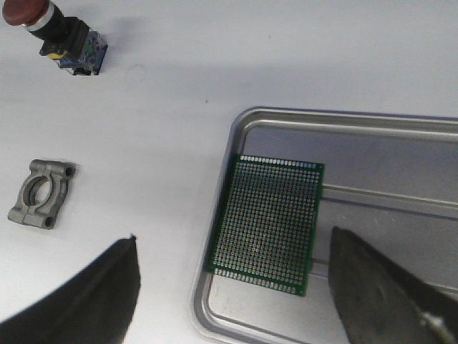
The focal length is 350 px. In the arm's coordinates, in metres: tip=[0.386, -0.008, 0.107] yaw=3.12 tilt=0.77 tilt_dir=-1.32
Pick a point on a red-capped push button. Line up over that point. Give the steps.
Red-capped push button: at (19, 12)
Going straight down, the gripper lands at: (279, 279)
Gap right in the image: about -0.166 m
Gap up in the image: about 0.184 m
Image right, in the arm's axes = (cos(yaw), sin(yaw)) = (cos(3.12), sin(3.12)) = (-1.000, 0.022)
Image up, in the arm's axes = (-sin(yaw), cos(yaw)) = (-0.022, -1.000)
Move = gap right * image right + gap up * image up = -0.166 * (-1.000, 0.022) + 0.184 * (-0.022, -1.000) = (0.162, -0.188) m
New position = tip + move = (0.386, -0.008) + (0.162, -0.188) = (0.548, -0.196) m
Length of the move = sqrt(0.162^2 + (-0.188)^2) = 0.248 m
Lined up before moving (within 0.02 m)? 0.248 >= 0.02, so no
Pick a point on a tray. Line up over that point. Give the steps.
Tray: at (390, 184)
Going straight down, the gripper lands at: (279, 279)
Gap right in the image: about 0.069 m
Gap up in the image: about 0.050 m
Image right, in the arm's axes = (cos(yaw), sin(yaw)) = (cos(3.12), sin(3.12)) = (-1.000, 0.022)
Image up, in the arm's axes = (-sin(yaw), cos(yaw)) = (-0.022, -1.000)
Move = gap right * image right + gap up * image up = 0.069 * (-1.000, 0.022) + 0.050 * (-0.022, -1.000) = (-0.070, -0.048) m
New position = tip + move = (0.386, -0.008) + (-0.070, -0.048) = (0.316, -0.056) m
Length of the move = sqrt((-0.070)^2 + (-0.048)^2) = 0.085 m
Lined up before moving (within 0.02 m)? 0.085 >= 0.02, so no
